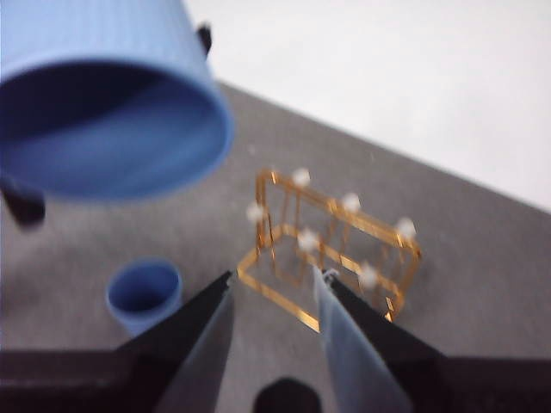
1. Give me the depth of the spot at pixel (473, 343). [cm] A rough figure will do.
roughly 53 cm
2. Has the spot at pixel (128, 52) got more than 20 cm of space between it and the camera?
no
3. Seen from the camera, which is farther off, the spot at pixel (91, 210) or the spot at pixel (154, 44)?
the spot at pixel (91, 210)
4. The spot at pixel (484, 91) or the spot at pixel (252, 93), which one's closer?
the spot at pixel (484, 91)
5. The spot at pixel (514, 273) is how far from the camera? [cm] A rough figure will do.
roughly 62 cm
6. Estimate, in the real 3D scene, the distance from the spot at pixel (91, 210) to the spot at pixel (473, 343). [cm] A rough figure will do.
roughly 63 cm
